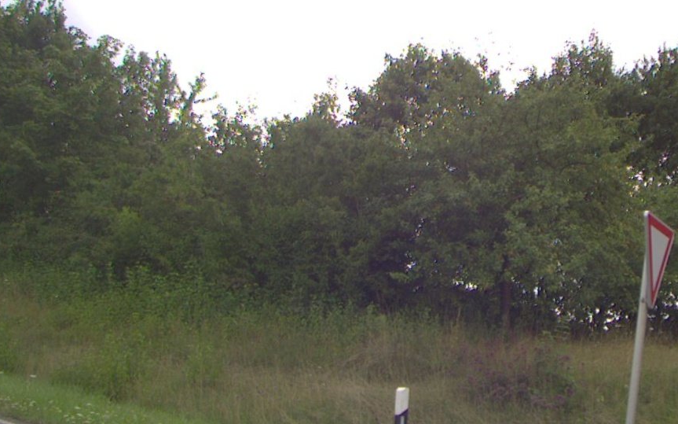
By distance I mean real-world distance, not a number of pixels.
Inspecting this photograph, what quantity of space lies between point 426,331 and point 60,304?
30.8ft

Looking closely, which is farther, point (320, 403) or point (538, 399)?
point (320, 403)

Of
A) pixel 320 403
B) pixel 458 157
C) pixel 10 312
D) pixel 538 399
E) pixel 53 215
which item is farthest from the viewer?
pixel 53 215

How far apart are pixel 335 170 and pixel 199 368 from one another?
5743mm

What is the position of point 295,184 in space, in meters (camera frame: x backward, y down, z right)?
(-18.24, -0.57, -0.97)

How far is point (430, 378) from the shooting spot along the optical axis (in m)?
12.7

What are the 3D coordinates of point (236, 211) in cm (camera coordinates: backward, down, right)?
(-1836, 2, -231)

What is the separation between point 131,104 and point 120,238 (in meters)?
7.31

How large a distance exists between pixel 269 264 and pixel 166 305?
243cm

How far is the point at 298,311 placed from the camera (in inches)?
629

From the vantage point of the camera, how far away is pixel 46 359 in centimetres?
1544

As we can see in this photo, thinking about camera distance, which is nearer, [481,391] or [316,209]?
[481,391]

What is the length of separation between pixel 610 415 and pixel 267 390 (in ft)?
18.0

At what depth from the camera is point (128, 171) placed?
77.0ft

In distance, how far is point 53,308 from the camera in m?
19.0

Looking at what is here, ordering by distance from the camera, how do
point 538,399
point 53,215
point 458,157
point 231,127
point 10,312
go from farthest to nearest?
point 53,215, point 231,127, point 10,312, point 458,157, point 538,399

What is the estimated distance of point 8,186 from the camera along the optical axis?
954 inches

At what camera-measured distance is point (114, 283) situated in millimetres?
18793

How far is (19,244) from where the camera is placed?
70.5 ft

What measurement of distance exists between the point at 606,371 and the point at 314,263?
7.02 meters

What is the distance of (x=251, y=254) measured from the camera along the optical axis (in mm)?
18209

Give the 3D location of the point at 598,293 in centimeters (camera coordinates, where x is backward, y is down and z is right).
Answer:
(-2101, 217, 727)

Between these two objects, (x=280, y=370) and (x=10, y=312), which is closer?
(x=280, y=370)
